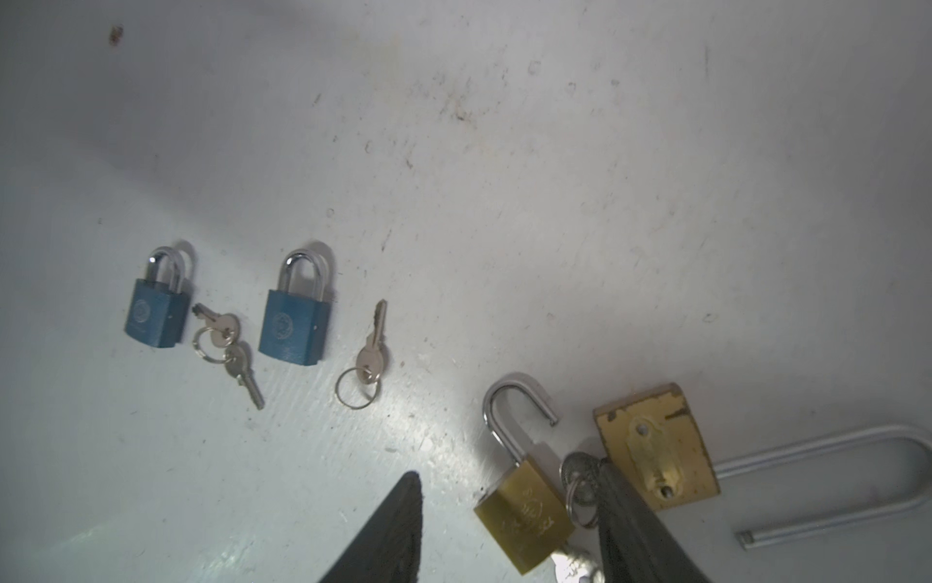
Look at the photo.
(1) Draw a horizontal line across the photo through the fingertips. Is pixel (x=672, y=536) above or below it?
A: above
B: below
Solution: B: below
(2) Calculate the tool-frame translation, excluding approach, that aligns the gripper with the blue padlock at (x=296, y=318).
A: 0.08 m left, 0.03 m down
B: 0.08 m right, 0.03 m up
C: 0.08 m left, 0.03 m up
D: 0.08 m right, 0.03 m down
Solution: C: 0.08 m left, 0.03 m up
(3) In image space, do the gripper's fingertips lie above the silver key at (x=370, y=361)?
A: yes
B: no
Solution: B: no
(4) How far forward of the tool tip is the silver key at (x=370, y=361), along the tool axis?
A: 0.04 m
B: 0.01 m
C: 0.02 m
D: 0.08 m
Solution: A: 0.04 m
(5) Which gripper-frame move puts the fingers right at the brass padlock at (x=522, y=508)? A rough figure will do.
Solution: 0.01 m right, 0.01 m down, 0.00 m forward
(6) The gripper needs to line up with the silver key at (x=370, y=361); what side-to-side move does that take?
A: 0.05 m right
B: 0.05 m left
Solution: B: 0.05 m left
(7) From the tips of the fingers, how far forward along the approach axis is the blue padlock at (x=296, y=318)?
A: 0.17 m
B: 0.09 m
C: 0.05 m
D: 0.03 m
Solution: C: 0.05 m
